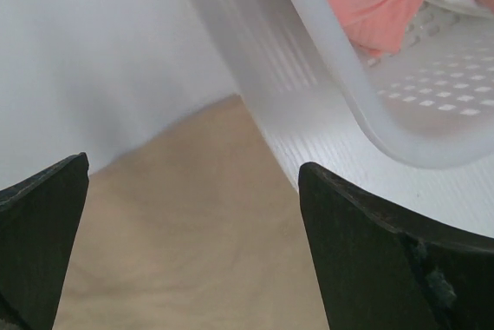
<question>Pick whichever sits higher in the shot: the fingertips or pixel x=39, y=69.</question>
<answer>Pixel x=39, y=69 is higher in the shot.</answer>
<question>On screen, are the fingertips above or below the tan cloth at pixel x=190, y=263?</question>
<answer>In the 2D image, the fingertips are above the tan cloth at pixel x=190, y=263.</answer>
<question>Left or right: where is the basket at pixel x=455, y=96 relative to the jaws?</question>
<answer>Easy: right.</answer>
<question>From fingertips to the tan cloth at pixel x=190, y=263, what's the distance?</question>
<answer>About 5.7in.</answer>
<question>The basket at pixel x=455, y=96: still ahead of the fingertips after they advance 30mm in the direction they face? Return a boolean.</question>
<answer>true</answer>
